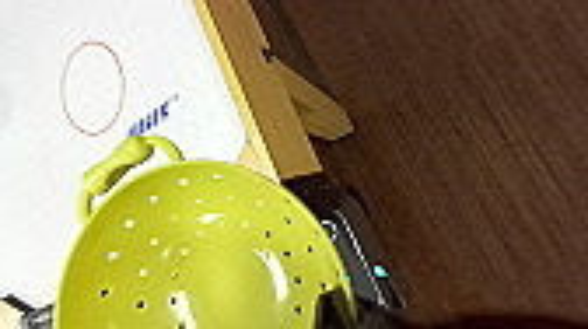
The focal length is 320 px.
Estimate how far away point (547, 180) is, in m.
0.835
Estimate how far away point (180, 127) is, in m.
0.357
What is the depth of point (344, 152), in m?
1.048
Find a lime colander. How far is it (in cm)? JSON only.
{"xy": [204, 253], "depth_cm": 17.3}
